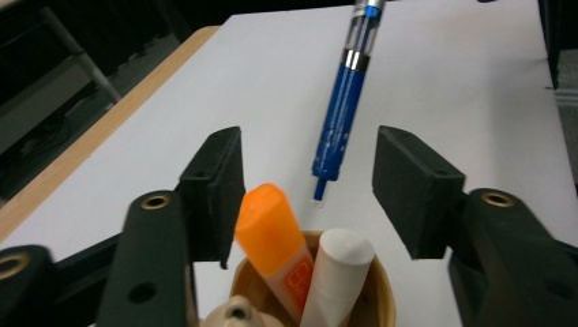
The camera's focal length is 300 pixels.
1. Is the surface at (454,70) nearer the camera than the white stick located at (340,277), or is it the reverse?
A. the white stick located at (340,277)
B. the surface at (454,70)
A
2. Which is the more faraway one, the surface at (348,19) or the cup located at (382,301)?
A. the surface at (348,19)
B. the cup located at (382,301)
A
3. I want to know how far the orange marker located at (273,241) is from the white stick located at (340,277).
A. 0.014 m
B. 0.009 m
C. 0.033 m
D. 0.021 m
C
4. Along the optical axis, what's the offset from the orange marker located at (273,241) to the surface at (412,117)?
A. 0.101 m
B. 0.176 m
B
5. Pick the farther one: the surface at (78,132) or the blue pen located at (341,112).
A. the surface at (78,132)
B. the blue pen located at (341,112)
A
